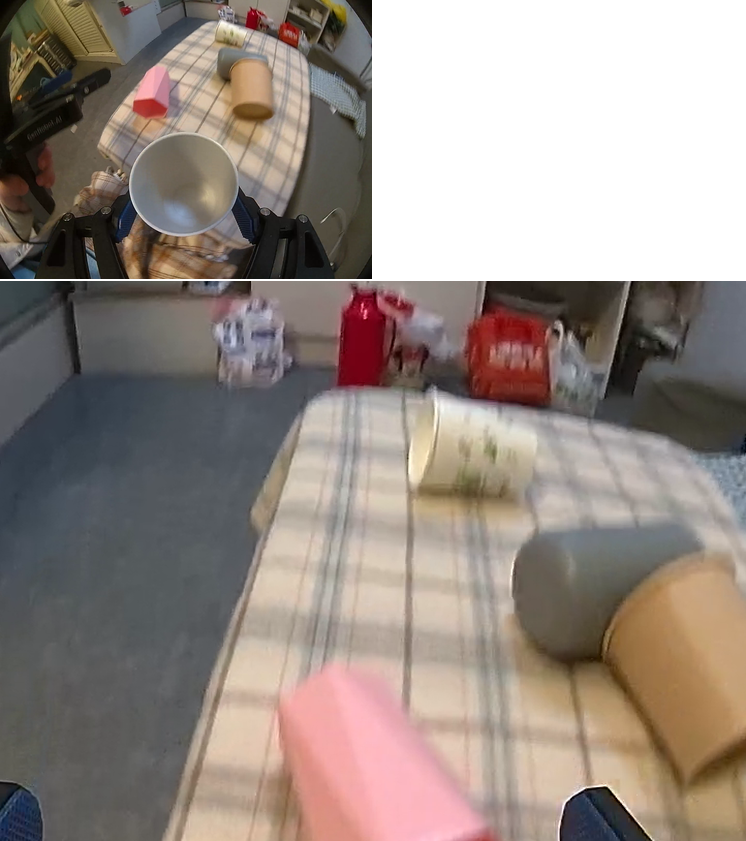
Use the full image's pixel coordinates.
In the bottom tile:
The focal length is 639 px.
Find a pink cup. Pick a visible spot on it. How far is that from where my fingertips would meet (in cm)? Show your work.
Where the fingertips would meet: pixel (298, 775), depth ≈ 13.1 cm
Pink cup: pixel (385, 813), depth ≈ 20.2 cm
Forward = object depth − fingertip depth = 20.2 − 13.1 = 7.1 cm
Right of the fingertips ≈ 2.9 cm
Down from the fingertips ≈ 3.3 cm
Distance = √(forward² + right² + down²) = √(7.1² + 2.9² + 3.3²) = 8.3 cm
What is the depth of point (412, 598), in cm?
36.8
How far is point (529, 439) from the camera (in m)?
0.421
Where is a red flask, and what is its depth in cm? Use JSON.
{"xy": [361, 349], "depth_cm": 154.9}
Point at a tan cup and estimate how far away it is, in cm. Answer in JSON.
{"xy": [701, 663], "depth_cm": 24.7}
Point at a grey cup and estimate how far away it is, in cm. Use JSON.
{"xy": [582, 586], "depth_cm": 29.6}
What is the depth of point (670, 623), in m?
0.263
